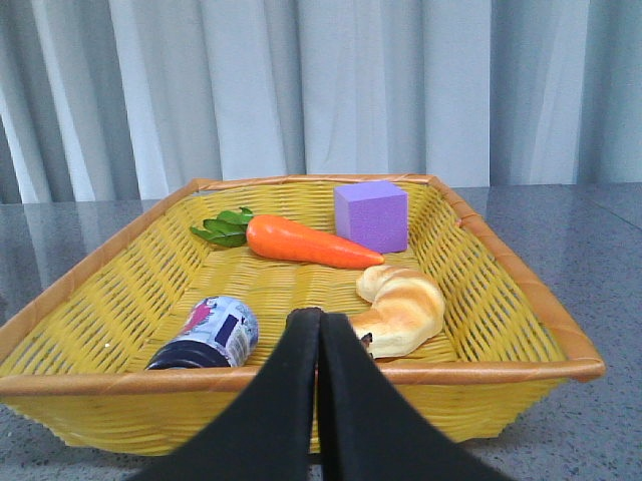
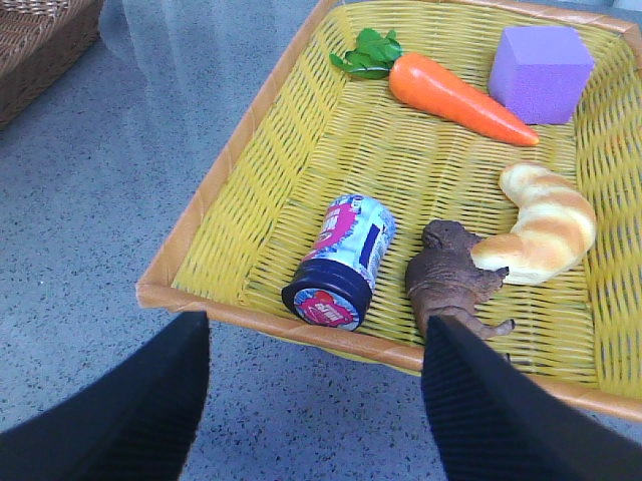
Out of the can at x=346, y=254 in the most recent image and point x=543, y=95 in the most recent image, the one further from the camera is point x=543, y=95 in the most recent image.
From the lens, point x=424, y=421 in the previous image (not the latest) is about 7.2 cm away.
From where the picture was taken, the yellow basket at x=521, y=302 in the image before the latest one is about 27.8 cm away.
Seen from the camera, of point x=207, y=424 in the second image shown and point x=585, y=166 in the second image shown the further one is point x=585, y=166 in the second image shown.
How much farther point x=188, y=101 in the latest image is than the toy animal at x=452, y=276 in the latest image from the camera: 17.1 cm.
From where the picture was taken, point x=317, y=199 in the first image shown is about 56.0 cm away.
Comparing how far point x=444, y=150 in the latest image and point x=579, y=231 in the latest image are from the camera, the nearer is point x=579, y=231 in the latest image.
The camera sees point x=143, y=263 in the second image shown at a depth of 35.2 cm.
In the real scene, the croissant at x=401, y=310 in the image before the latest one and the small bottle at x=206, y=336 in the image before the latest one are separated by 12.6 cm, point to point.
